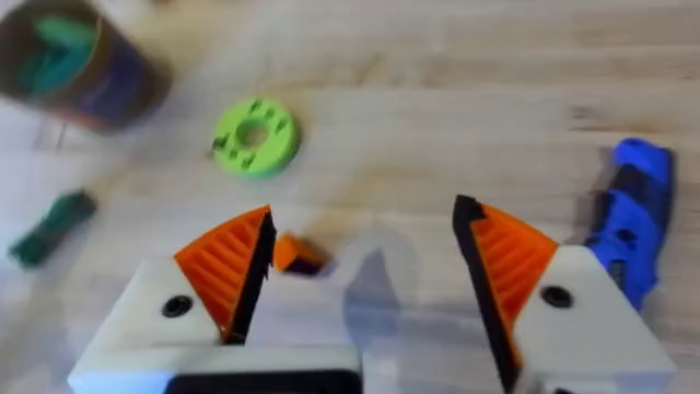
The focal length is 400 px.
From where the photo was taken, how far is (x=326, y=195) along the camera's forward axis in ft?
1.333

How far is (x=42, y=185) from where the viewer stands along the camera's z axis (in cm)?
46.8

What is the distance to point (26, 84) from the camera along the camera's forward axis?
0.411 m

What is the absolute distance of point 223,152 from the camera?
1.372 feet

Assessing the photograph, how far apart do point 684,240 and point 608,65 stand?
0.178 m

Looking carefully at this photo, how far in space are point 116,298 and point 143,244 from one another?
0.197 feet

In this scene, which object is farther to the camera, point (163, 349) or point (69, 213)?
point (69, 213)

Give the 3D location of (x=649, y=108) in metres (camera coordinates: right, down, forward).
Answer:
(0.277, -0.078, 0.377)

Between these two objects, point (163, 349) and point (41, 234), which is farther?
point (41, 234)

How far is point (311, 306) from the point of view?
37.9 cm

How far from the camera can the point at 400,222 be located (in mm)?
386

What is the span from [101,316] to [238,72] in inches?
11.87

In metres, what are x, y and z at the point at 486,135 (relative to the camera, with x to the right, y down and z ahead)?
(0.130, -0.056, 0.396)

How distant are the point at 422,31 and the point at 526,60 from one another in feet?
0.375

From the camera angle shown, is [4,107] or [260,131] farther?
[4,107]

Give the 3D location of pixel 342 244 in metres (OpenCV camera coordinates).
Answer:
(-0.012, 0.052, 0.390)

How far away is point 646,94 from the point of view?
381 mm

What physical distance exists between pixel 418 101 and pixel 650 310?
27.8cm

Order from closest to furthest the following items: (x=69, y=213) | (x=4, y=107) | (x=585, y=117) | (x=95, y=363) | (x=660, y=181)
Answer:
1. (x=95, y=363)
2. (x=660, y=181)
3. (x=585, y=117)
4. (x=69, y=213)
5. (x=4, y=107)

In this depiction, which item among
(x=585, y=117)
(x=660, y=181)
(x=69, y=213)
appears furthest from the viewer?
(x=69, y=213)

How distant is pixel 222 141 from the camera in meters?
0.422

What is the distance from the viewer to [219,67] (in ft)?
1.555

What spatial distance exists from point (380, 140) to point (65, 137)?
0.383 metres
